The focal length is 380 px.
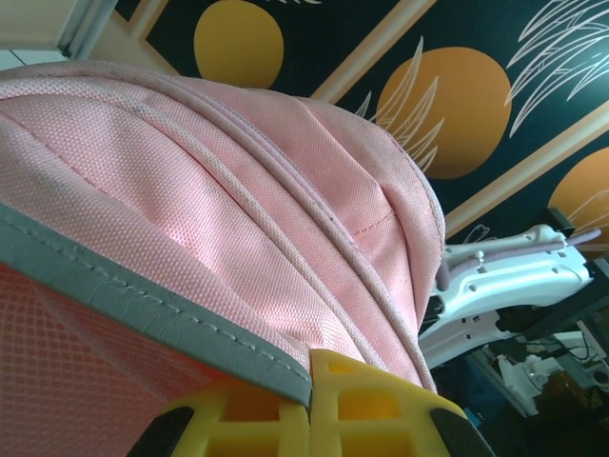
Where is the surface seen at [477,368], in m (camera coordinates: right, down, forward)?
(0.480, 0.380, 1.027)

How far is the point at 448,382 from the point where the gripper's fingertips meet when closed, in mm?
1012

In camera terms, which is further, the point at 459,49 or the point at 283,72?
the point at 283,72

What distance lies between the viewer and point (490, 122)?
2.159 feet

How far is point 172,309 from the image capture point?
6.7 cm

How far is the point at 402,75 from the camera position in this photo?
657 mm

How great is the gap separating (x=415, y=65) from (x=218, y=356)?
690mm

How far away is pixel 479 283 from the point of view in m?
0.281

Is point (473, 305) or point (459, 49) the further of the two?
point (459, 49)

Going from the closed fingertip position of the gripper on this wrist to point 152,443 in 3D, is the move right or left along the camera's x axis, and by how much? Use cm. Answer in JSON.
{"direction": "left", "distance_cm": 2.4}

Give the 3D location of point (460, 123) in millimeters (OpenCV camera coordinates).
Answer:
(281, -192, 670)

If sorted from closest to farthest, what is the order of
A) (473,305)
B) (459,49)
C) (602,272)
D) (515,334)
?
(473,305)
(602,272)
(515,334)
(459,49)

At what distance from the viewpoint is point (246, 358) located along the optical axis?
67 mm

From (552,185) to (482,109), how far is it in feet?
0.633

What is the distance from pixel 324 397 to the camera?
0.068 meters

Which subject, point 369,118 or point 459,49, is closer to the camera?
point 459,49

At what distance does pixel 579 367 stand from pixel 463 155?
20.30 inches

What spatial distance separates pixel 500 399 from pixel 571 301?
81.5cm

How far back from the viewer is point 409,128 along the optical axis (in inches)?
27.26

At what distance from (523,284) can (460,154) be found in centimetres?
44.9

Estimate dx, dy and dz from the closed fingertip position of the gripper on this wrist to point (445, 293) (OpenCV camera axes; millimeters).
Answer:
(99, 10, 171)

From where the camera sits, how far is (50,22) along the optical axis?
0.682 m

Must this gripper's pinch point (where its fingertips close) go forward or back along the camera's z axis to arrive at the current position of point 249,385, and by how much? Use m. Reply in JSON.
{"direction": "back", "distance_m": 0.023}

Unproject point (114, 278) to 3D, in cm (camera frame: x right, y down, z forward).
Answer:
(-3.4, 0.9, 6.7)

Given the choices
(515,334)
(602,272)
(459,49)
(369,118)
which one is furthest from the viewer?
(369,118)

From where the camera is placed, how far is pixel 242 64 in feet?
2.340

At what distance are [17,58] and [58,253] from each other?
0.747 m
